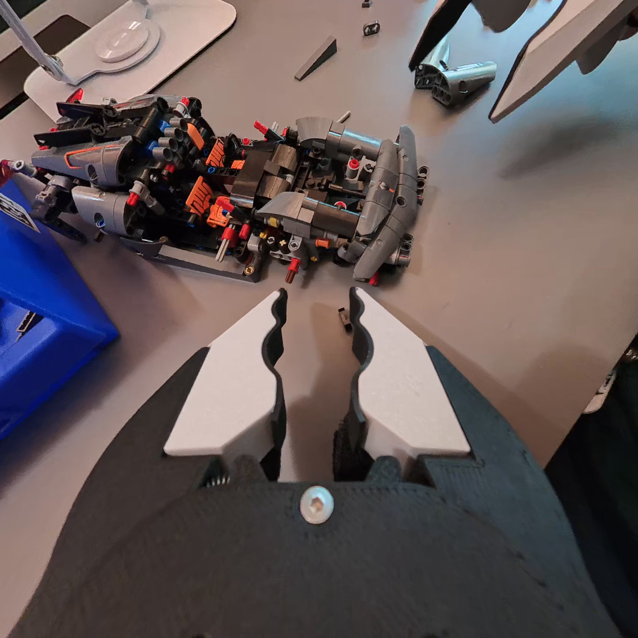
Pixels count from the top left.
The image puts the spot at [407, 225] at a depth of 0.161 m.
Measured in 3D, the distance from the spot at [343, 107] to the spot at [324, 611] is 0.295 m.
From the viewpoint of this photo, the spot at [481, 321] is 0.160 m away.
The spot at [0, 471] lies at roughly 0.176 m from the camera.
